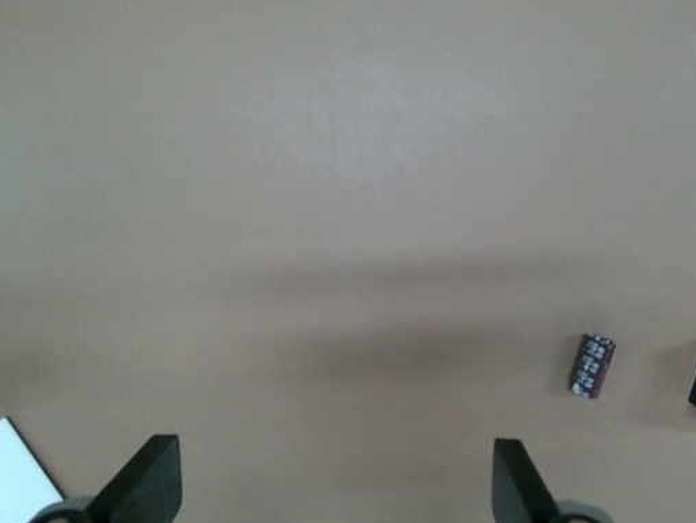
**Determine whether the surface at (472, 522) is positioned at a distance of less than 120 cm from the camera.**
Yes.

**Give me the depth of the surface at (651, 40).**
49.8 cm.

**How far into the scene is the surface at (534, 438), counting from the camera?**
57.0 cm.

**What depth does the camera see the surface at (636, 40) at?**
49.9 cm.

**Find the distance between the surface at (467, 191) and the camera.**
53.3 cm.

